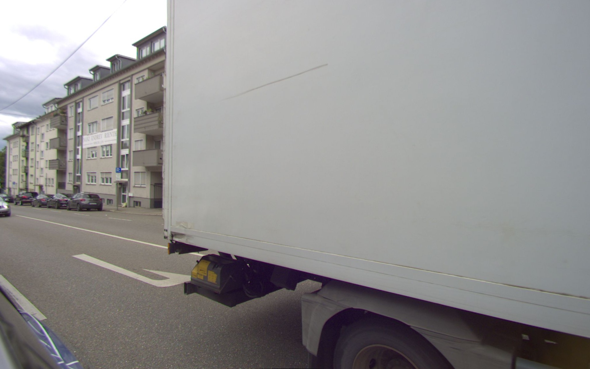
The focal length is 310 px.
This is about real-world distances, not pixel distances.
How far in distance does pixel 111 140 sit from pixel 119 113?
3023 mm

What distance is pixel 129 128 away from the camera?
3056cm

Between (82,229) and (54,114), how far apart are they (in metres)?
41.0

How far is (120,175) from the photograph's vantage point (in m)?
25.7

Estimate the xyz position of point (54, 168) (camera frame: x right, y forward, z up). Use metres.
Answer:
(-30.73, 40.02, 1.92)

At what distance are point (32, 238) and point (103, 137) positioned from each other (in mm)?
26431

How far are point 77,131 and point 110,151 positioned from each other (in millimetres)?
10535

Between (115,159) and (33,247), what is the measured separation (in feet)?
80.6

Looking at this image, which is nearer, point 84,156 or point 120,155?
point 120,155

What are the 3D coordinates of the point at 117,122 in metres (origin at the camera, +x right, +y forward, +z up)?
(-16.80, 29.85, 5.76)

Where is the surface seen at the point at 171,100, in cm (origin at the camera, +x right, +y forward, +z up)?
(-111, 286, 75)

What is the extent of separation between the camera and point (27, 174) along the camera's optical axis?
54.4 meters

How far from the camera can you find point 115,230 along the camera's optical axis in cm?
1160

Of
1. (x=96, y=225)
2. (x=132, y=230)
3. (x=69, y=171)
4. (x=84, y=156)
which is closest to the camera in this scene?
(x=132, y=230)

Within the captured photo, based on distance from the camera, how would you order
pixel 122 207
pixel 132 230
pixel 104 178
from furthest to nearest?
pixel 104 178 → pixel 122 207 → pixel 132 230

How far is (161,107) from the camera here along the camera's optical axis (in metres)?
3.00

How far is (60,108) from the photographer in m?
41.9

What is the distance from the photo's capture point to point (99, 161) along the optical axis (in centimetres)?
3282

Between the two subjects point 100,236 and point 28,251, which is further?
point 100,236

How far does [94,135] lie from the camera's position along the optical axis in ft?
111

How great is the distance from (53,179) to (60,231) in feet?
133

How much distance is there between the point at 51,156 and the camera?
4432 cm

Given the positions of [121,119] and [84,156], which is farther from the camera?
[84,156]
